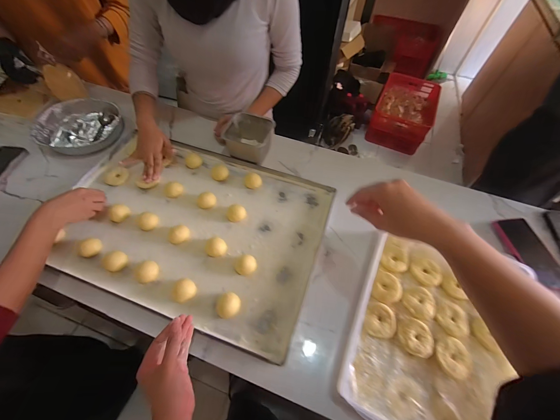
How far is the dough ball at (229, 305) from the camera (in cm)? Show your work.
Edge pixels: (228, 292), (228, 318)
True size ≈ 5.0 cm
Size in the image = 318 - 292 = 26 px
Focal length ≈ 240 px
Depth = focal length · true size / size in the image = 240 · 5.0 / 26 = 46.2 cm
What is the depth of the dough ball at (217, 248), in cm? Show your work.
Edge pixels: (205, 247), (227, 247)
True size ≈ 4.8 cm
Size in the image = 227 - 205 = 22 px
Depth = focal length · true size / size in the image = 240 · 4.8 / 22 = 52.4 cm
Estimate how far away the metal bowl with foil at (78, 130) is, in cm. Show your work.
Edge pixels: (32, 129), (123, 129)
True size ≈ 26.5 cm
Size in the image = 123 - 32 = 91 px
Depth = focal length · true size / size in the image = 240 · 26.5 / 91 = 69.9 cm
